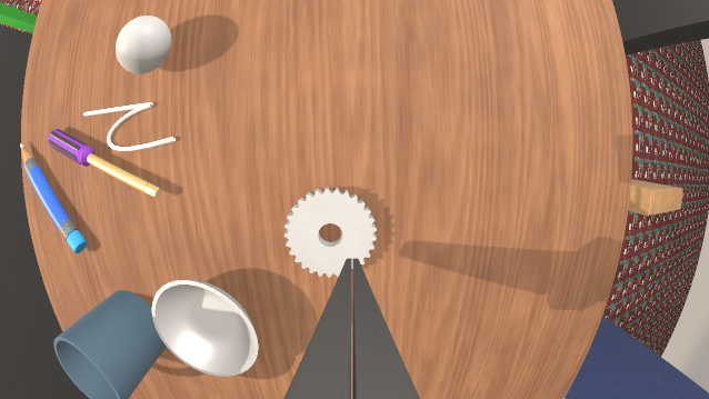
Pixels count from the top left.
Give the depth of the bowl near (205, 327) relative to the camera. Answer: roughly 17.6 cm
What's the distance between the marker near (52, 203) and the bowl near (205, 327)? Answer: roughly 18.1 cm
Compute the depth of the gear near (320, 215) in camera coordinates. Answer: roughly 16.2 cm
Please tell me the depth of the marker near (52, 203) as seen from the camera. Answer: roughly 14.0 cm
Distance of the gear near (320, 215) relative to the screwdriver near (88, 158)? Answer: roughly 18.6 cm
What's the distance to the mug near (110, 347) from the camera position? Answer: roughly 11.6 cm
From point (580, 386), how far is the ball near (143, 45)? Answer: roughly 153.9 cm
